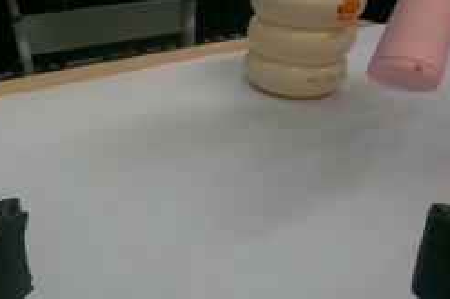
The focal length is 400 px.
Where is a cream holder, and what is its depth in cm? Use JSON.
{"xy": [302, 29], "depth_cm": 34.7}
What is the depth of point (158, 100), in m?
0.384
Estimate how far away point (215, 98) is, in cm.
38.6
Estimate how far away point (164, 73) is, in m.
0.441
